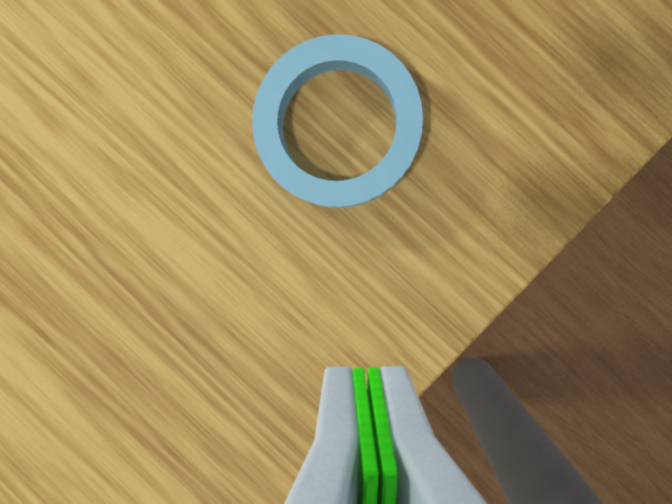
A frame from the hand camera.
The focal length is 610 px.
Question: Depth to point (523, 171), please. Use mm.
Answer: Close to 401 mm.

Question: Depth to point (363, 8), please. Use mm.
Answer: Close to 405 mm.

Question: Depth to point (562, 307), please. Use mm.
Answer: Close to 1262 mm.

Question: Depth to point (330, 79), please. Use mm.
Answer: Close to 409 mm.

